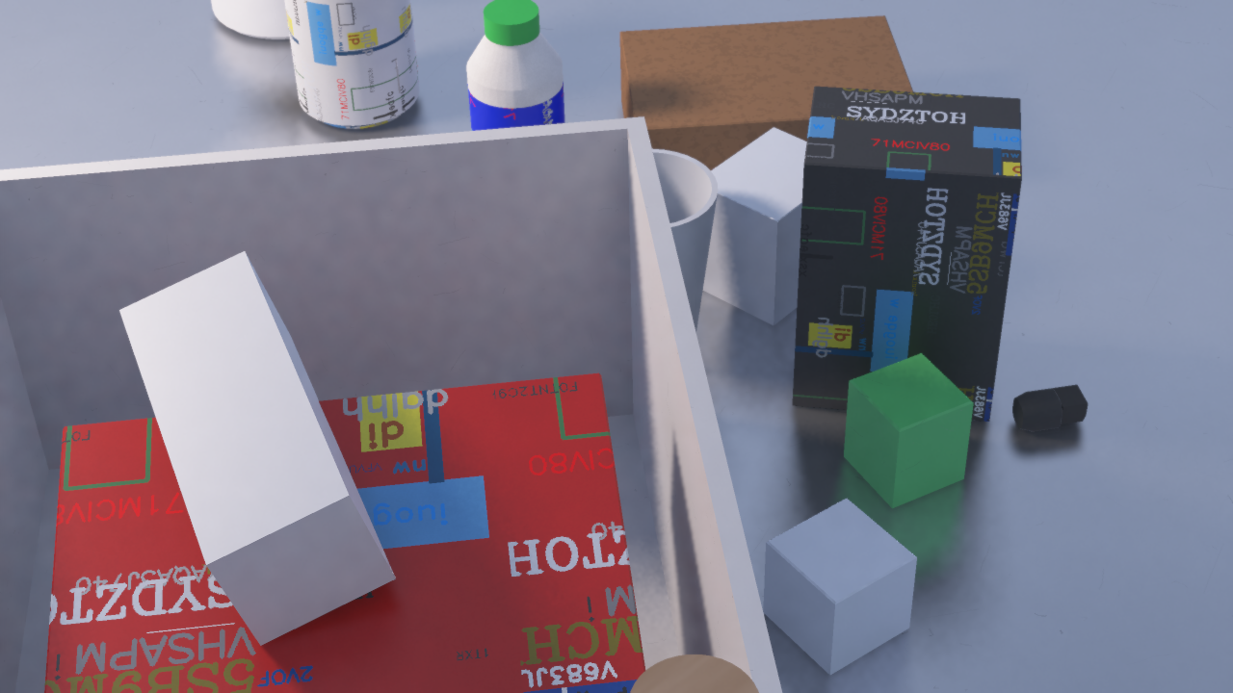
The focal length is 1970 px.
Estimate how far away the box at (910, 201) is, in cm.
93.4
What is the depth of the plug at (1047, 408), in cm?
93.3
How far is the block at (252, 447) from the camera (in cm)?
70.2
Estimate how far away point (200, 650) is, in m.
0.707
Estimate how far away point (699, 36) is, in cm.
115.7
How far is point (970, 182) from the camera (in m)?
0.878
